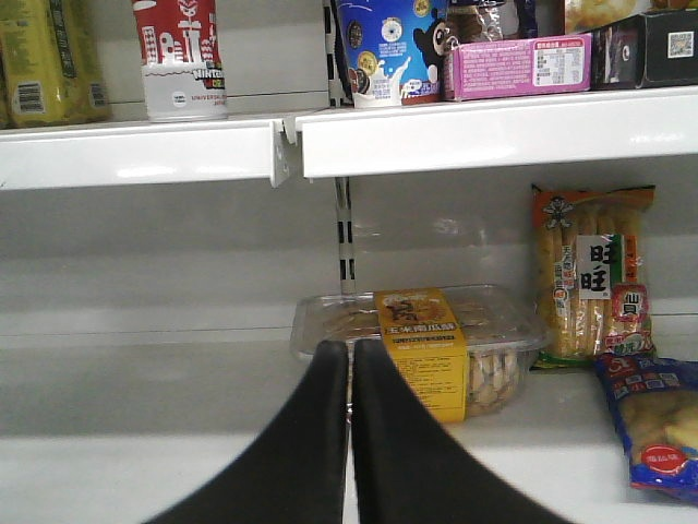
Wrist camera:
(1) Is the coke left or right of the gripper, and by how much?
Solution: Left: 10.3cm
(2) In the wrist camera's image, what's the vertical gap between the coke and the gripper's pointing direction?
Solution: Up: 6.0cm
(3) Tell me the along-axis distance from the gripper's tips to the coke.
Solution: Around 25.4cm
